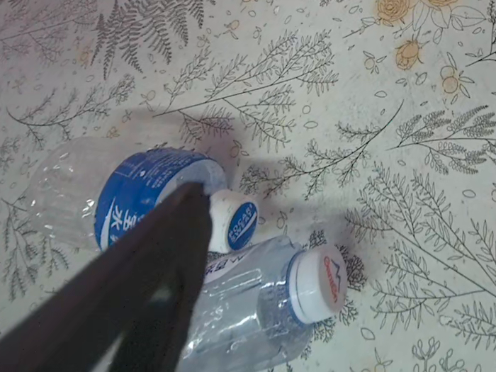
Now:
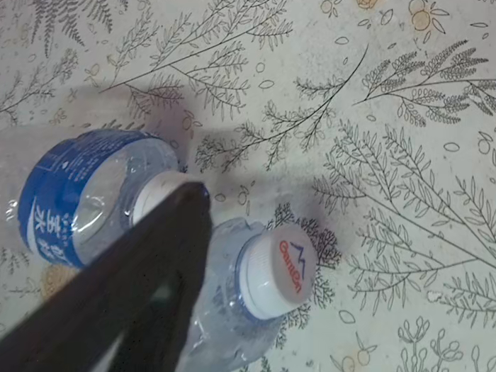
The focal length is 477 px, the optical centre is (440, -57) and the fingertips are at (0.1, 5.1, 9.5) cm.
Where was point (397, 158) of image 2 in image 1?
[422, 199]
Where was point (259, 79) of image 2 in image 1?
[304, 119]
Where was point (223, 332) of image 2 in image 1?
[257, 337]
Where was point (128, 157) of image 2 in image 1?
[197, 172]
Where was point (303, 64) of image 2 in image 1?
[345, 111]
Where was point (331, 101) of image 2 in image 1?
[367, 145]
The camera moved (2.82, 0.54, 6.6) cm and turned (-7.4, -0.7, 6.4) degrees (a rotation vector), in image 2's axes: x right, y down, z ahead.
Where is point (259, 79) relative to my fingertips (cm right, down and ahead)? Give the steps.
Same point in image 1: (304, 119)
Lens distortion: small
Corrected for the turn = (304, 119) rotated by (7.4, 0.7, -6.4) degrees = (332, 64)
Disparity in x = 332 - 259 = 73 px
Pixels from centre = 332 - 440 = -108 px
Depth = (focal length * move right - pixels from centre * move ahead) / disparity = (477 * 2.82 - (-108) * 6.6) / 73 = (1345.14 - (-712.8)) / 73 = 2057.94 / 73 = 28.2 cm
Right of the camera ≈ -10.7 cm
Down from the camera ≈ 7.5 cm
Offset = (right, down, depth) - fingertips = (-10.7, 7.5, 28.2) - (0.1, 5.1, 9.5) = (-10.8, 2.4, 18.7) cm
Between the fingers? no
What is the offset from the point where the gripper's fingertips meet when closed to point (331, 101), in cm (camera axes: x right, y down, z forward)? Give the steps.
Same point in image 1: (367, 145)
Lens distortion: small
Corrected for the turn = (367, 145) rotated by (7.4, 0.7, -6.4) degrees = (395, 82)
Disparity in x = 395 - 331 = 64 px
Pixels from centre = 395 - 440 = -45 px
Depth = (focal length * move right - pixels from centre * move ahead) / disparity = (477 * 2.82 - (-45) * 6.6) / 64 = (1345.14 - (-297)) / 64 = 1642.14 / 64 = 25.7 cm
Right of the camera ≈ -5.9 cm
Down from the camera ≈ 8.0 cm
Offset = (right, down, depth) - fingertips = (-5.9, 8.0, 25.7) - (0.1, 5.1, 9.5) = (-6.0, 2.9, 16.2) cm
Between the fingers? no
